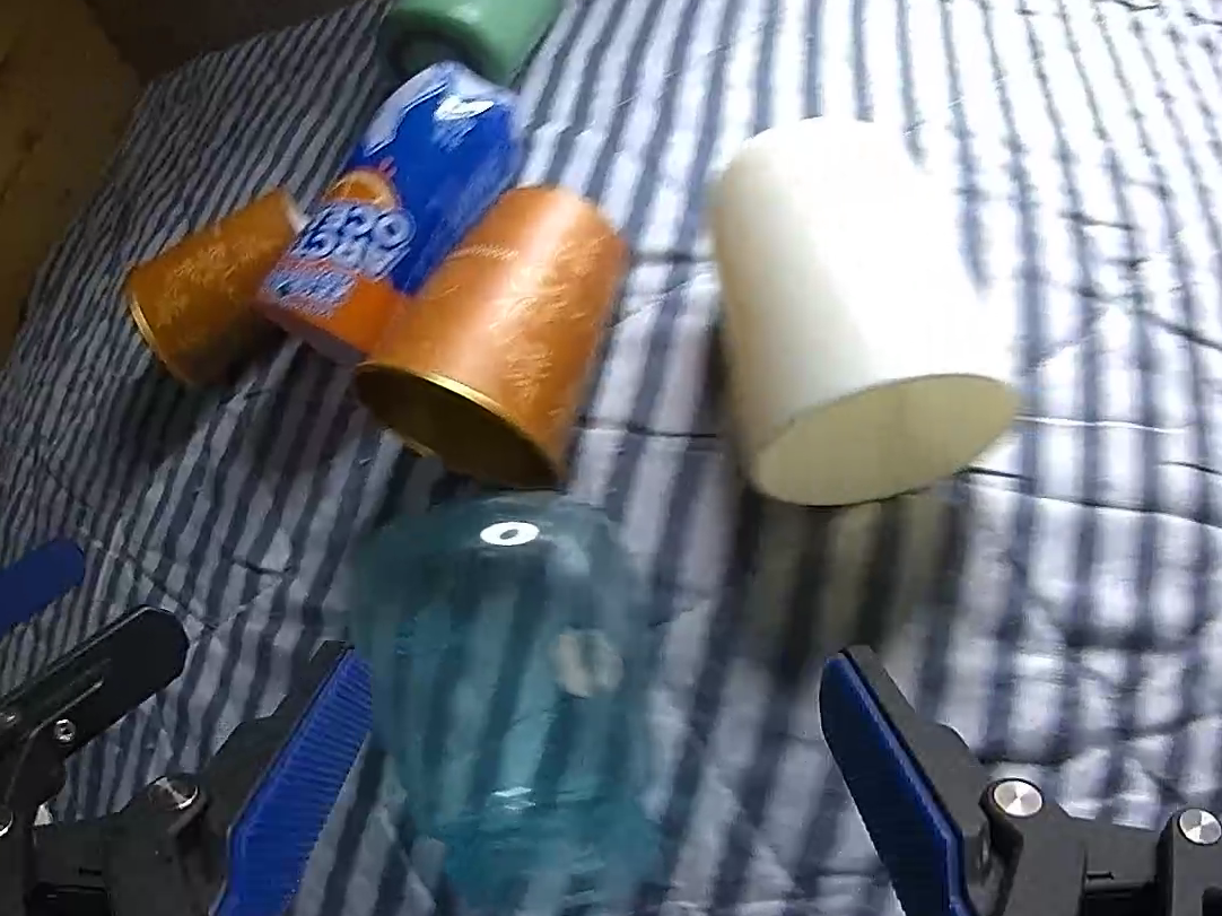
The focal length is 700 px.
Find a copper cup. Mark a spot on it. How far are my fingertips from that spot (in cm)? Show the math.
Where the fingertips would meet: pixel (598, 656), depth ≈ 12.9 cm
Copper cup: pixel (479, 373), depth ≈ 18.9 cm
Ahead = object depth - fingertip depth = 18.9 - 12.9 = 6.0 cm
Right of the fingertips ≈ -3.2 cm
Down from the fingertips ≈ -6.2 cm
Distance = sqrt(ahead^2 + right^2 + down^2) = sqrt(6.0^2 + (-3.2)^2 + (-6.2)^2) = 9.2 cm
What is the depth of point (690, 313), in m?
0.244
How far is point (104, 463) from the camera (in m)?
0.339
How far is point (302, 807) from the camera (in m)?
0.085
